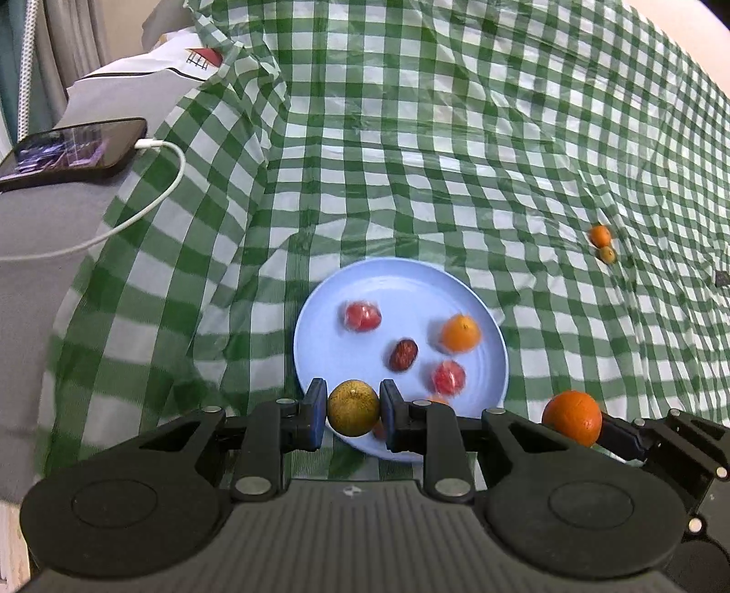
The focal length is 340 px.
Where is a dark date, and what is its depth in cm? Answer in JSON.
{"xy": [403, 355], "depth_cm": 29.6}
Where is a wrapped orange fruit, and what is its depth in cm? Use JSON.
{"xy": [460, 333], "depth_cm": 30.3}
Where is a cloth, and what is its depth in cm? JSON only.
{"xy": [456, 137], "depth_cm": 52.3}
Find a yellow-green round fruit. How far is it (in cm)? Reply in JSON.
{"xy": [353, 408], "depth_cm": 12.4}
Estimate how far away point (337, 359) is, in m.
0.301
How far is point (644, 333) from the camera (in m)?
0.363
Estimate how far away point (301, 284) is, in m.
0.343
